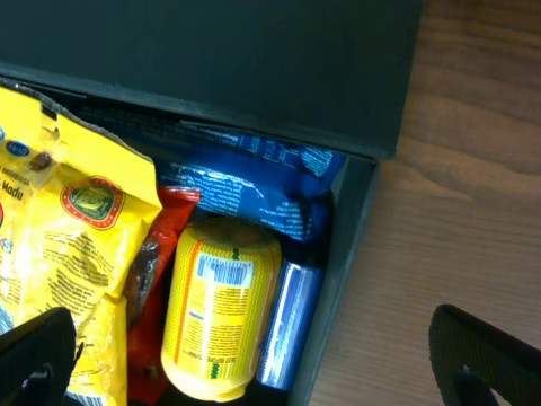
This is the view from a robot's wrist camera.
[request] How much further along its pointing direction must the tool tip go to reach the level of the yellow snack packet at <71, 206> (centimeters)? Round it.
[reply] About 7 cm, forward only.
[request] How much further along its pointing direction must the tool tip go to reach the level of the box at <289, 69> (centimeters)? Round it.
[reply] About 8 cm, forward only.
[request] In the wrist view, how should the gripper be shifted to sit in line with the box at <289, 69> (centimeters)? Round it.
[reply] Move 2 cm to the right and 6 cm up to align with the box at <289, 69>.
[request] Does reaching the yellow snack packet at <71, 206> mean moving the hand left or right?
[reply] That's left.
